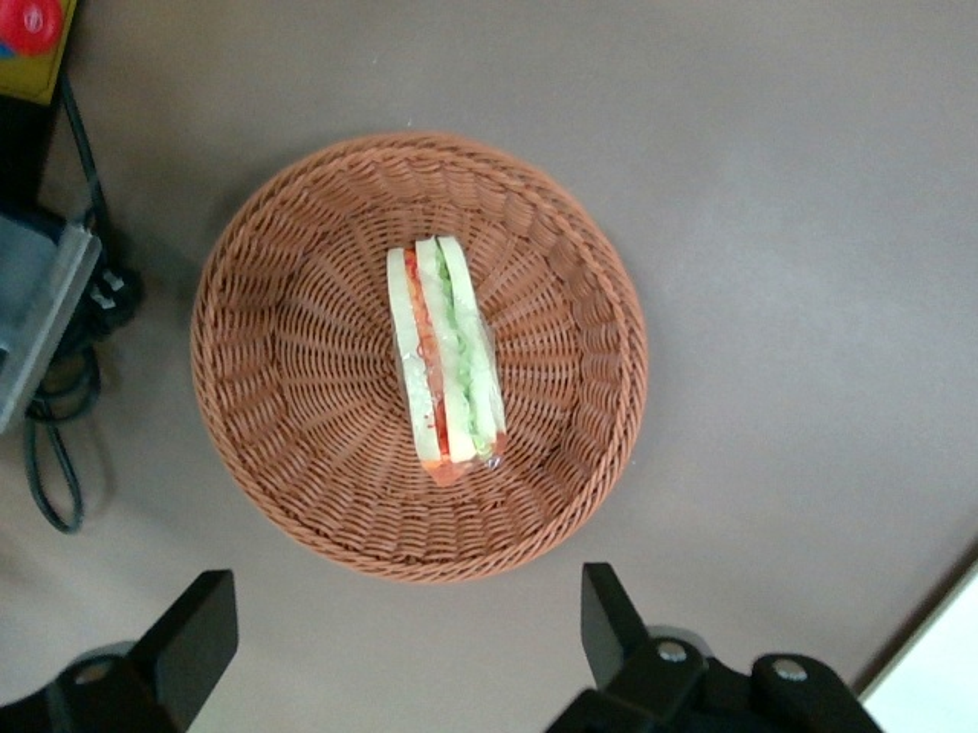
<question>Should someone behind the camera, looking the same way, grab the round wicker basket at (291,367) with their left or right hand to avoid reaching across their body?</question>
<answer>left</answer>
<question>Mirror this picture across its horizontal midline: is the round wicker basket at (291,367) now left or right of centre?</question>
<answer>left</answer>
